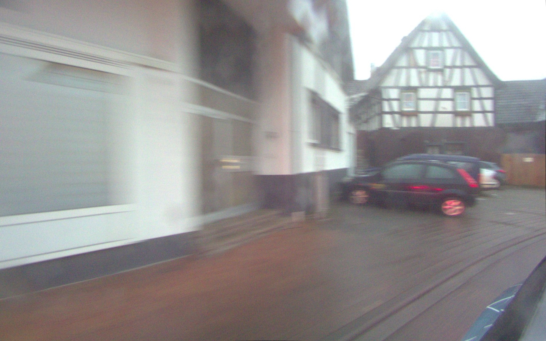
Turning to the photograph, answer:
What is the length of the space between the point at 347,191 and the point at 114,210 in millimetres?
7005

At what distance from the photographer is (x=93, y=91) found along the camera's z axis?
350 centimetres

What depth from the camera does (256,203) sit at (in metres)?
6.66

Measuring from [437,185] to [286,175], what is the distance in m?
4.52

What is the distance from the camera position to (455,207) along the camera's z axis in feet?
25.2

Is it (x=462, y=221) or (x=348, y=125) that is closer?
(x=462, y=221)

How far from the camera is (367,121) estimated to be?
66.9 feet

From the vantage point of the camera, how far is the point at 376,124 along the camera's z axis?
1845 centimetres

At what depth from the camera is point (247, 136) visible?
6603 mm

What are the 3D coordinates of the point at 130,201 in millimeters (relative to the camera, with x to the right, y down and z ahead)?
(-1851, 440, 3774)

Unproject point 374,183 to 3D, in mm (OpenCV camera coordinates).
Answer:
(3214, 464, 8627)

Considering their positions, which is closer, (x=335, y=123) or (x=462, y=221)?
(x=462, y=221)

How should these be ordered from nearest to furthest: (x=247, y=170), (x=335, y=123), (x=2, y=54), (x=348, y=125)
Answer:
(x=2, y=54)
(x=247, y=170)
(x=335, y=123)
(x=348, y=125)

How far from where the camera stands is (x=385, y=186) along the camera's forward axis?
8.43 m

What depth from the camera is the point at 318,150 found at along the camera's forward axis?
837cm

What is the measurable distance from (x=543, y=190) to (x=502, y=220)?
33.0ft

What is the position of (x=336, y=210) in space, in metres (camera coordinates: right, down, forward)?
(1.82, 1.13, 7.61)

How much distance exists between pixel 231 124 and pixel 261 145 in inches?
33.4

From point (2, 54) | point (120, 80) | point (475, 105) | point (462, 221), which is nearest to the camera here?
point (2, 54)

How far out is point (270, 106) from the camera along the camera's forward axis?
21.8ft

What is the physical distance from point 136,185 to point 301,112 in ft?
14.7

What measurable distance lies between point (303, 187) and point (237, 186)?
1694 millimetres

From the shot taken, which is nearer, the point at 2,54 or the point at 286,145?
the point at 2,54
